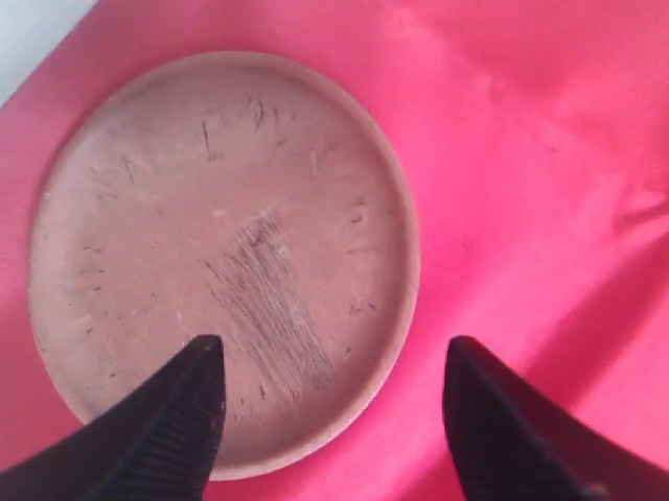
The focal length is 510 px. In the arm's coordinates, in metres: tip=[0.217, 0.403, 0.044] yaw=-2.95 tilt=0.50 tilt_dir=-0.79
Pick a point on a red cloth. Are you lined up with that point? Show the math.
Red cloth: pixel (521, 112)
Where the gripper would land: (374, 335)
Gap right in the picture: about 0.046 m
Gap up in the picture: about 0.076 m
Picture right, in the arm's axes = (cos(yaw), sin(yaw)) = (cos(-2.95), sin(-2.95)) = (-0.982, -0.190)
Picture up, in the arm's axes = (-sin(yaw), cos(yaw)) = (0.190, -0.982)
Move = gap right * picture right + gap up * picture up = 0.046 * (-0.982, -0.190) + 0.076 * (0.190, -0.982) = (-0.031, -0.083) m
Target = tip + move = (0.217, 0.403) + (-0.031, -0.083) = (0.186, 0.320) m
Distance to move = sqrt((-0.031)^2 + (-0.083)^2) = 0.089 m
Lined up (within 0.02 m)? 0.089 >= 0.02, so no
